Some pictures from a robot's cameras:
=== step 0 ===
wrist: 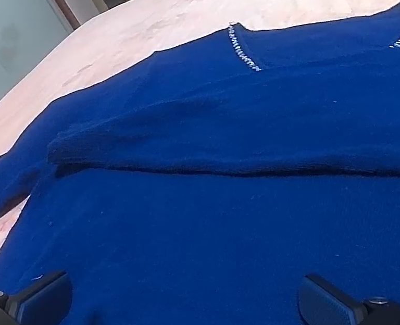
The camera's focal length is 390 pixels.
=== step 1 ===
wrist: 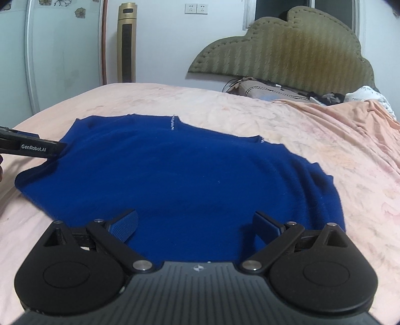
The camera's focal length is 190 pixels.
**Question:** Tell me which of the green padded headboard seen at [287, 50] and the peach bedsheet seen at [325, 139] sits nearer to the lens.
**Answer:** the peach bedsheet

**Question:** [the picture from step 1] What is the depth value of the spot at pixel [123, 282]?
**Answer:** 4.7 centimeters

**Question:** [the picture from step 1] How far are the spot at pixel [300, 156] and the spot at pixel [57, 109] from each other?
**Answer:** 63.3 centimeters

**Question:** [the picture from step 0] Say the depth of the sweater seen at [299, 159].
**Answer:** 19.5 centimeters

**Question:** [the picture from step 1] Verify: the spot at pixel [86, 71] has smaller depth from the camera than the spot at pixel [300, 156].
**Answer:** no

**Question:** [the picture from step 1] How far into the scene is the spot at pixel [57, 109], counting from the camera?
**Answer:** 42.5 centimeters

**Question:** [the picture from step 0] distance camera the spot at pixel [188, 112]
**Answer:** 27.2 centimeters

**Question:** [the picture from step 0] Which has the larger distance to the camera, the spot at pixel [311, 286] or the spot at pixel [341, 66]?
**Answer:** the spot at pixel [341, 66]

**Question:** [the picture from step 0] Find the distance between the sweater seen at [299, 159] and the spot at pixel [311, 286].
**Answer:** 9.0 centimeters

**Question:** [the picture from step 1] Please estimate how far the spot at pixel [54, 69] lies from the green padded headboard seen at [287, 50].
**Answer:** 155.3 centimeters

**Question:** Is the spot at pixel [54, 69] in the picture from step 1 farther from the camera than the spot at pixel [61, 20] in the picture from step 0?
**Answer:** no

